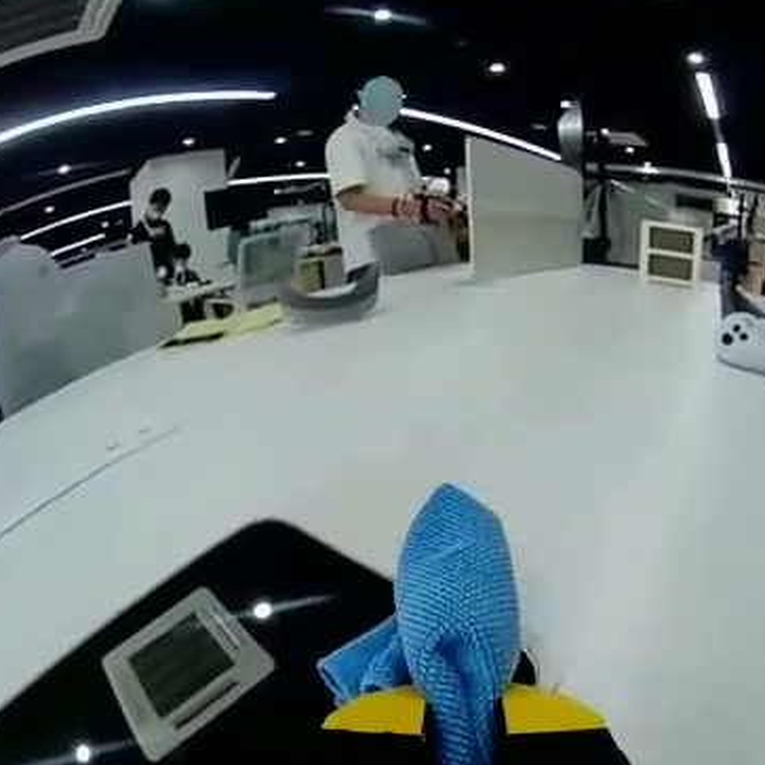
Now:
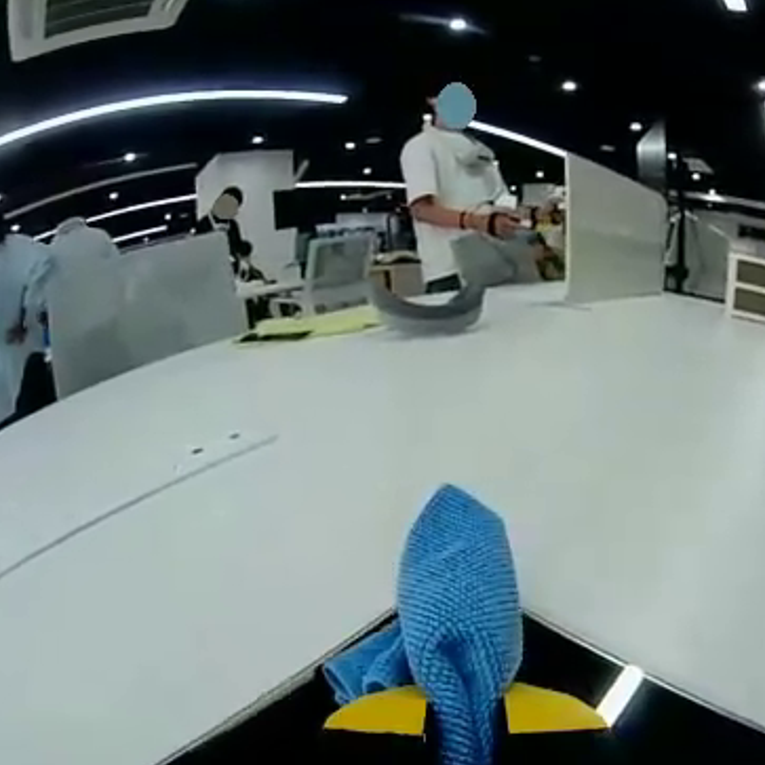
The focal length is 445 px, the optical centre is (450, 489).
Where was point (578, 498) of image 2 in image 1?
[401, 451]
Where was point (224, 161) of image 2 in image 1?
[156, 165]
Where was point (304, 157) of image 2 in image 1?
[235, 154]
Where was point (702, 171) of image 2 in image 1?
[636, 145]
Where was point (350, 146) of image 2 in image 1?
[281, 141]
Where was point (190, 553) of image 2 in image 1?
[101, 523]
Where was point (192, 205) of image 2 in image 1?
[127, 211]
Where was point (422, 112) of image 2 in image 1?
[352, 103]
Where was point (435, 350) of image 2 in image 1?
[328, 339]
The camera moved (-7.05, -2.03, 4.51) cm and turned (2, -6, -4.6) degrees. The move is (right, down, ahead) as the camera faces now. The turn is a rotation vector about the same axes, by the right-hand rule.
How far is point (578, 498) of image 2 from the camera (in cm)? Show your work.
Match in image 1: (401, 451)
Lens distortion: small
Corrected for the turn = (401, 451) rotated by (-2, 6, 4.6) degrees = (450, 465)
Parallax in x = 450 - 578 = -128 px
Pixels from centre = 450 - 450 = 0 px
Depth = (focal length * move right - pixels from centre * move ahead) / parallax = (445 * (-7.05) - 0 * 4.51) / (-128) = (-3137.25 - 0) / (-128) = -3137.25 / (-128) = 24.5 cm
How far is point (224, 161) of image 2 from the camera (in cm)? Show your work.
Match in image 1: (156, 165)
Lens distortion: too large to triangulate
Estimated depth ~ 404.2 cm
